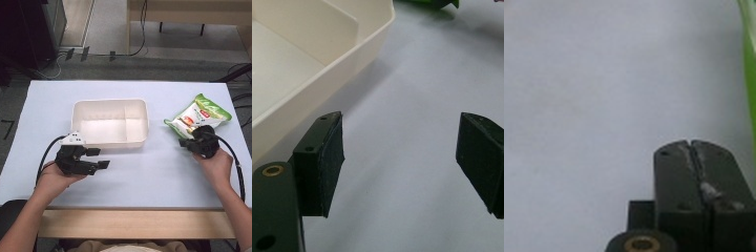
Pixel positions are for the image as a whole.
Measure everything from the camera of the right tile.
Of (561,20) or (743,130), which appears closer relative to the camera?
(743,130)

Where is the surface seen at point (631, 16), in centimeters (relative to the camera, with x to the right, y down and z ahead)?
(0.1, -4.1, 16.9)

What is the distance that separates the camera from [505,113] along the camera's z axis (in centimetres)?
15.9

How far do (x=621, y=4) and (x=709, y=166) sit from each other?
0.098 m

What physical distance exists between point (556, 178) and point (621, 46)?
55mm

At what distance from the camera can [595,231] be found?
12.9 cm

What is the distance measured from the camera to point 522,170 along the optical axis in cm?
14.5

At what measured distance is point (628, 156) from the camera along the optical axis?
13.9 cm

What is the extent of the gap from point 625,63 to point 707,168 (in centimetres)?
7.4

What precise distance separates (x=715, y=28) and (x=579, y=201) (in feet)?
0.259

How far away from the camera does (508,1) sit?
0.187m

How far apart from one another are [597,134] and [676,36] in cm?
4.7

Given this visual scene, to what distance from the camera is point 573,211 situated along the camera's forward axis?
134 millimetres

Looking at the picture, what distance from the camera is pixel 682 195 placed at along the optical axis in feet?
0.276

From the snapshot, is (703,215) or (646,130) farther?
(646,130)

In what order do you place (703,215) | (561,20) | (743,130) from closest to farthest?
(703,215) → (743,130) → (561,20)

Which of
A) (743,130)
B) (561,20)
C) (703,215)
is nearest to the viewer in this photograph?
(703,215)

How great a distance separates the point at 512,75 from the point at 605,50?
0.036m

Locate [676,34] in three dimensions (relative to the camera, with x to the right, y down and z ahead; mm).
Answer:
(17, -33, 160)

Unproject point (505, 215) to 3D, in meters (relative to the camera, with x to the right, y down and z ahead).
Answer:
(-0.040, 0.029, 0.139)

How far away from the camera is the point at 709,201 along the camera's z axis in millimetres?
83

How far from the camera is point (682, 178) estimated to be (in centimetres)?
9.1
